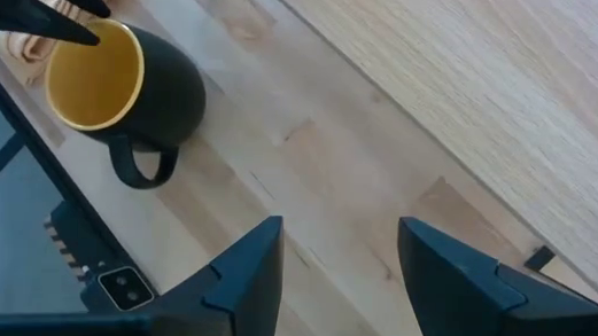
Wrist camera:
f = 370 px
The depth of the point at (59, 73) is 0.303 meters.
The depth of the point at (271, 244) is 0.087 meters.
The depth of the point at (273, 28) is 0.373 meters.
The depth of the point at (471, 286) is 0.065 meters.
The depth of the point at (325, 159) is 0.348 meters.
The depth of the point at (88, 187) is 0.414 meters.
